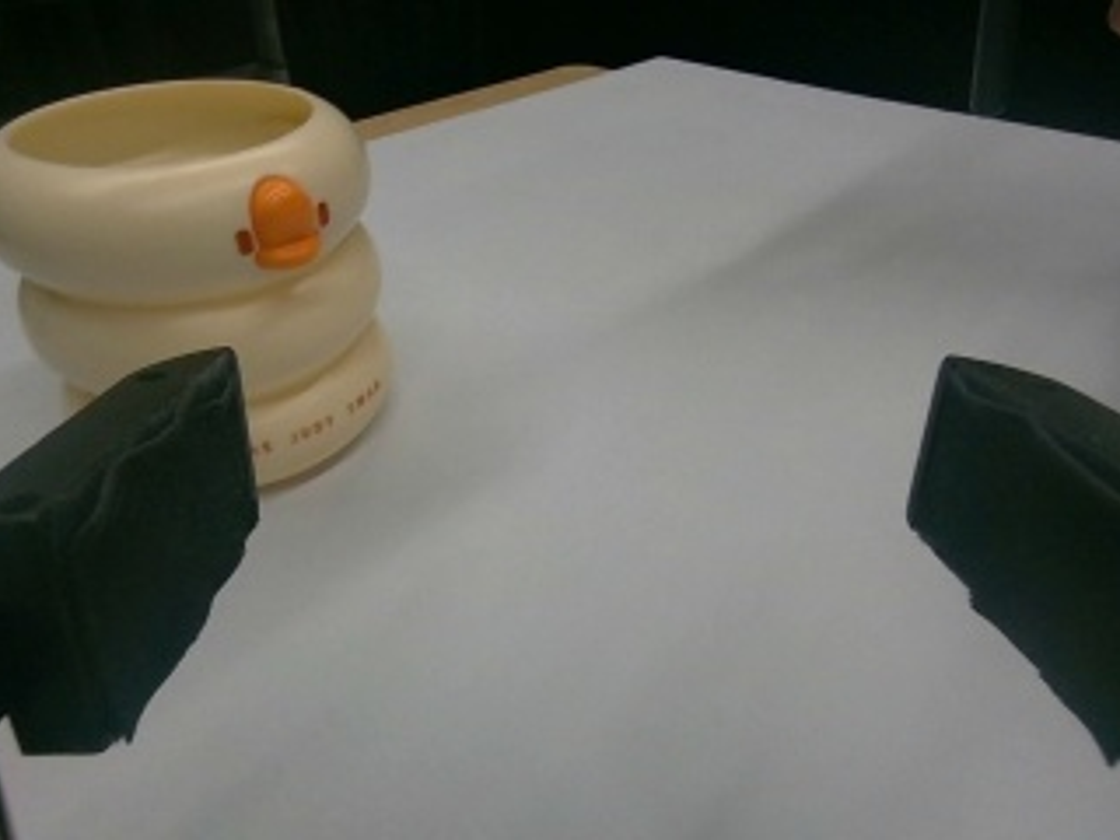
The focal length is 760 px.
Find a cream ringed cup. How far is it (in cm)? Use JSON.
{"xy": [194, 264], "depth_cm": 17.9}
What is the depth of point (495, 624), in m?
0.189
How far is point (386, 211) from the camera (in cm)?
40.0
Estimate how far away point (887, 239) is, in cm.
37.8
